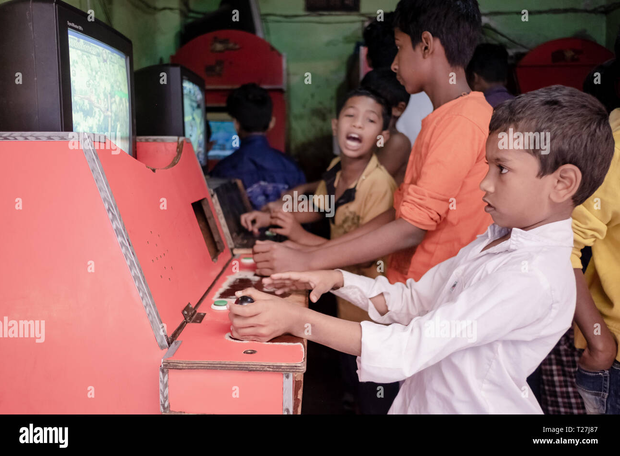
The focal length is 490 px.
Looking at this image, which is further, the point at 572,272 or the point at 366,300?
the point at 366,300

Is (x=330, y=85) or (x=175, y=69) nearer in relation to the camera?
(x=175, y=69)

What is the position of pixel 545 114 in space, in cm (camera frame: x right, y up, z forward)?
(47, 23, 97)

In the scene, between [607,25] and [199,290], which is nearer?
[199,290]

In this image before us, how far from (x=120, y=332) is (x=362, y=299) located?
62 cm

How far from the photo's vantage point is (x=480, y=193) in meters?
1.36

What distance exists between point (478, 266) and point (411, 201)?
351 mm

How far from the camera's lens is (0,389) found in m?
0.91

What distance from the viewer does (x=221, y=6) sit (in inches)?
161

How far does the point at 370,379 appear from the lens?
3.10 ft

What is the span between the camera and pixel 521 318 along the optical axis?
2.97 ft

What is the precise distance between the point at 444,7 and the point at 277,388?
3.86 ft

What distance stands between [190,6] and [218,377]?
4.13m

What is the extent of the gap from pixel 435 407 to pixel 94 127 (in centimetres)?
102

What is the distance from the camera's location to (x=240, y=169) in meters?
2.83

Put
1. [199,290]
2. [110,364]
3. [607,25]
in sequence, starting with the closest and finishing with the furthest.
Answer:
[110,364]
[199,290]
[607,25]

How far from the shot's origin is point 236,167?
112 inches

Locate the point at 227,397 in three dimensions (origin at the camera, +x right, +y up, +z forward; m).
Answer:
(-0.15, -0.30, 0.87)

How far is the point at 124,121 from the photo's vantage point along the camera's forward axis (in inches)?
53.7

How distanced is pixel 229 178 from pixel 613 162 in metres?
1.68

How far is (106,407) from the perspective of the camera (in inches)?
35.3

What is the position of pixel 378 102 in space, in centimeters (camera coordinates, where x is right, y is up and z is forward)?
(28, 52, 201)

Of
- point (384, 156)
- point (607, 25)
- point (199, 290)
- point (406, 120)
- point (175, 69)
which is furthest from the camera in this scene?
point (607, 25)
